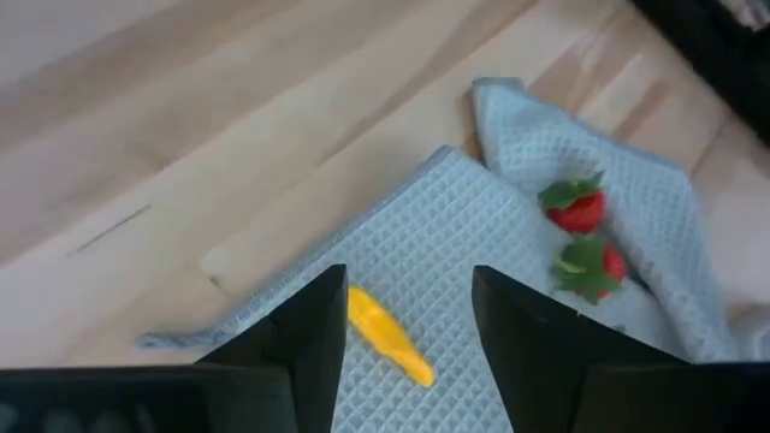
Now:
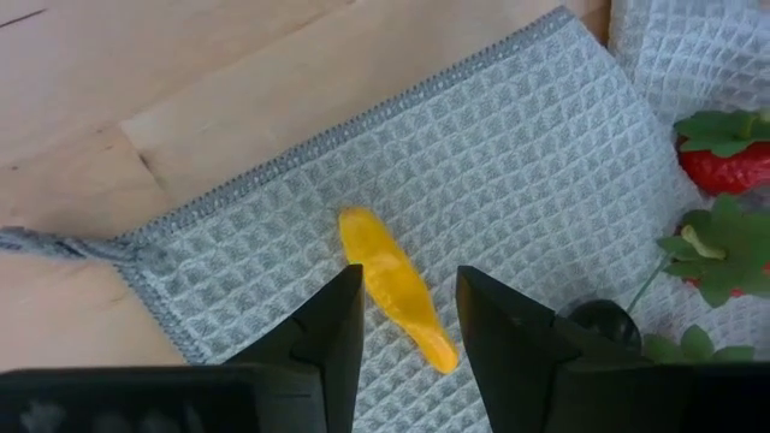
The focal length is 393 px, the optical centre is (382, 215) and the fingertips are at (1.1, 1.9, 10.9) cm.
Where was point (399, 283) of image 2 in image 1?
[384, 325]
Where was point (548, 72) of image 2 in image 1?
[445, 182]
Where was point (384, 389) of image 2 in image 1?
[389, 407]
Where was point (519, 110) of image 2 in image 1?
[434, 206]
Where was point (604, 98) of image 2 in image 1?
[484, 189]
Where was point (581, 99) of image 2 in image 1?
[470, 193]
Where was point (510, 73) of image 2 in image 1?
[424, 187]
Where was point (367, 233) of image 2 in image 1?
[358, 300]
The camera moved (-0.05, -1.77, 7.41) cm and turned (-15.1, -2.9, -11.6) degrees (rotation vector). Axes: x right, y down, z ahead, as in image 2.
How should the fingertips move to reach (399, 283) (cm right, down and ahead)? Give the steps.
Match in image 1: (384, 325)
Lens distortion: small
Without the rotation = (384, 325) rotated by (15.1, 2.9, 11.6) degrees = (392, 220)
Disparity in y = 220 - 283 = -63 px
Pixels from centre = 220 - 215 = 5 px
Depth = (focal length × move down - pixels from centre × move ahead) / disparity = (393 × (-1.77) - 5 × 7.41) / (-63) = (-695.61 - 37.05) / (-63) = -732.66 / (-63) = 11.6 cm
Right of the camera = (x - centre x) × depth / focal length = (399 - 382) × 11.6 / 393 = 0.5 cm
Down from the camera = (y - centre y) × depth / focal length = (283 - 215) × 11.6 / 393 = 2.0 cm
From the fingertips = (right, down, depth) - fingertips = (0.5, 2.0, 11.6) - (1.1, 1.9, 10.9) = (-0.6, 0.1, 0.7) cm
If I closed now, would that point be between the fingertips? maybe
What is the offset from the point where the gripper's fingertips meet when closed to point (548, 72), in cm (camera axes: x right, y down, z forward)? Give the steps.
Match in image 1: (445, 182)
Lens distortion: small
Without the rotation = (445, 182) rotated by (15.1, 2.9, 11.6) degrees = (486, 89)
Disparity in x = 486 - 548 = -62 px
Pixels from centre = 486 - 382 = 104 px
Depth = (focal length × move right - pixels from centre × move ahead) / disparity = (393 × (-0.05) - 104 × 7.41) / (-62) = (-19.65 - 770.64) / (-62) = -790.29 / (-62) = 12.7 cm
Right of the camera = (x - centre x) × depth / focal length = (548 - 382) × 12.7 / 393 = 5.4 cm
Down from the camera = (y - centre y) × depth / focal length = (72 - 215) × 12.7 / 393 = -4.6 cm
From the fingertips = (right, down, depth) - fingertips = (5.4, -4.6, 12.7) - (1.1, 1.9, 10.9) = (4.3, -6.5, 1.8) cm
If I closed now, would that point be between the fingertips? no
